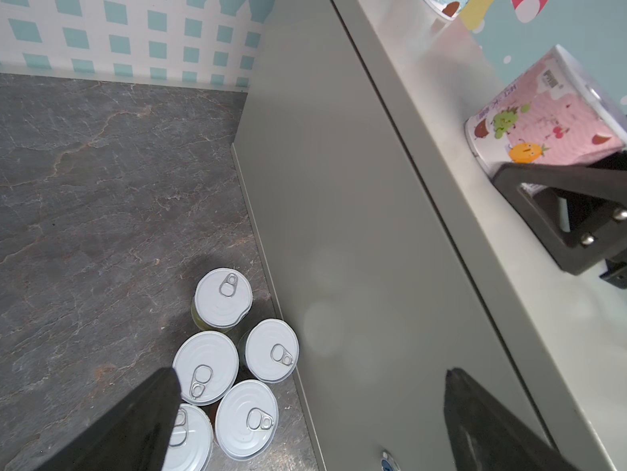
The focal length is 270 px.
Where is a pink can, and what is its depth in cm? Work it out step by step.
Location: (542, 121)
Endpoints: (507, 86), (574, 165)
Span in the image = sqrt((574 - 507)^2 + (165 - 86)^2) = 104 px
Actual span ≈ 6.4 cm
Depth = focal length * actual span / span in the image = 270 * 6.4 / 104 = 16.6 cm
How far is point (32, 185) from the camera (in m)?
0.367
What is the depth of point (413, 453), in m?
0.230
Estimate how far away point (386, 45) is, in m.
0.206
